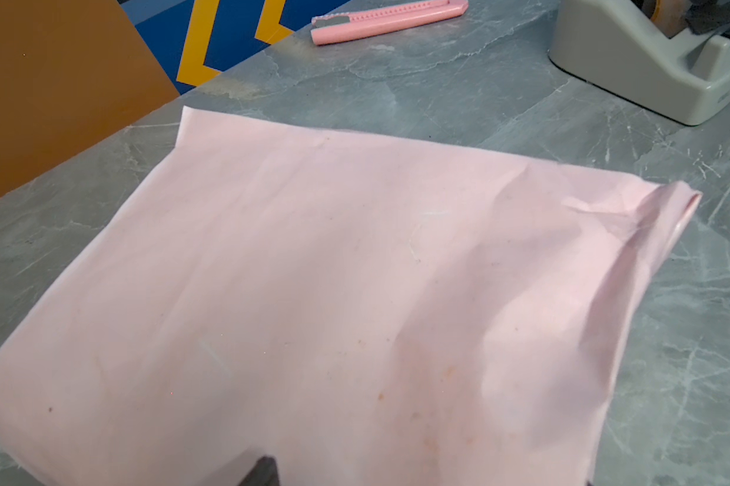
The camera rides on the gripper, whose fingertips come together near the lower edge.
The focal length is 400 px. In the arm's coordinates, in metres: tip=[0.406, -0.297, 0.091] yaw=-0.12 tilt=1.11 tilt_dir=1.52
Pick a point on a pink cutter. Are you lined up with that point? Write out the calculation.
Pink cutter: pixel (389, 19)
Going straight down, the gripper lands at: (411, 484)
Error right in the image ≈ -0.025 m
Error up in the image ≈ 0.352 m
Image right, in the arm's axes = (cos(yaw), sin(yaw)) = (cos(-0.12), sin(-0.12)) = (0.993, -0.120)
Image up, in the arm's axes = (-sin(yaw), cos(yaw)) = (0.120, 0.993)
Move = error right · image right + error up · image up = -0.025 · (0.993, -0.120) + 0.352 · (0.120, 0.993) = (0.017, 0.353) m
Target = tip + move = (0.406, -0.297) + (0.017, 0.353) = (0.423, 0.056) m
Distance to move = √(0.017² + 0.353²) = 0.353 m
Lined up (within 0.02 m)? 0.353 ≥ 0.02, so no
